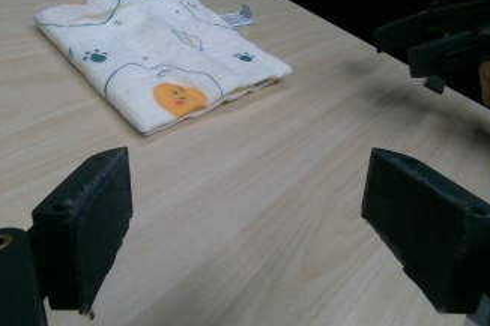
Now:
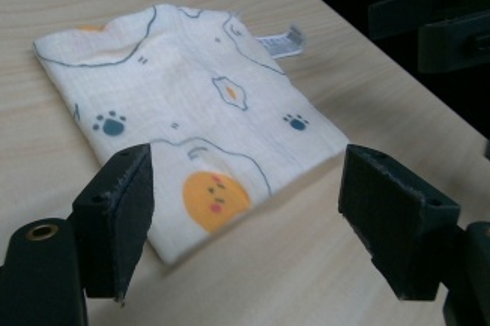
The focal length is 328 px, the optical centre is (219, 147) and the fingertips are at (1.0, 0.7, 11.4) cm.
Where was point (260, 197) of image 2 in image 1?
[214, 96]
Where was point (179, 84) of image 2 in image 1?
[147, 34]
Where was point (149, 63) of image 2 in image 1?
[123, 24]
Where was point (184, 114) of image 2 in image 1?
[152, 52]
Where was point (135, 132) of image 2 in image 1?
[115, 59]
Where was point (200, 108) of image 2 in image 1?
[164, 47]
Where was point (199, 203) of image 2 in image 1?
[166, 99]
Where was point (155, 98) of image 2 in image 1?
[129, 43]
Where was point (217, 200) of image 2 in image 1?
[180, 98]
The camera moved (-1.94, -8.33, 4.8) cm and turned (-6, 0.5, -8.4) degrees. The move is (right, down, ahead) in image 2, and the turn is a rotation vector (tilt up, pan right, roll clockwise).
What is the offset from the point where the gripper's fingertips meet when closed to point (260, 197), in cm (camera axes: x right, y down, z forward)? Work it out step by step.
Same point in image 1: (214, 96)
Lens distortion: small
Without the rotation = (214, 96) rotated by (6, -0.5, 8.4) degrees = (221, 60)
Shift in y = 60 - 197 = -137 px
Pixels from centre = 60 - 147 = -87 px
Depth = (focal length · move down - pixels from centre · move ahead) / shift = (328 · (-8.33) - (-87) · 4.8) / (-137) = (-2732.24 - (-417.6)) / (-137) = -2314.64 / (-137) = 16.9 cm
Right of the camera = (x - centre x) · depth / focal length = (260 - 219) · 16.9 / 328 = 2.1 cm
Down from the camera = (y - centre y) · depth / focal length = (197 - 147) · 16.9 / 328 = 2.6 cm
From the fingertips = (right, down, depth) - fingertips = (2.1, 2.6, 16.9) - (1.0, 0.7, 11.4) = (1.1, 1.9, 5.5) cm
Would closing now pinch that exact spot? no
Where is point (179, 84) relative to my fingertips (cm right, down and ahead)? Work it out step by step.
Same point in image 1: (147, 34)
Lens distortion: small
Without the rotation = (147, 34) rotated by (6, -0.5, 8.4) degrees = (161, -16)
Shift in y = -16 - 84 = -100 px
Pixels from centre = -16 - 147 = -163 px
Depth = (focal length · move down - pixels from centre · move ahead) / shift = (328 · (-8.33) - (-163) · 4.8) / (-100) = (-2732.24 - (-782.4)) / (-100) = -1949.84 / (-100) = 19.5 cm
Right of the camera = (x - centre x) · depth / focal length = (179 - 219) · 19.5 / 328 = -2.4 cm
Down from the camera = (y - centre y) · depth / focal length = (84 - 147) · 19.5 / 328 = -3.7 cm
From the fingertips = (right, down, depth) - fingertips = (-2.4, -3.7, 19.5) - (1.0, 0.7, 11.4) = (-3.4, -4.4, 8.1) cm
Would closing now pinch that exact spot? no
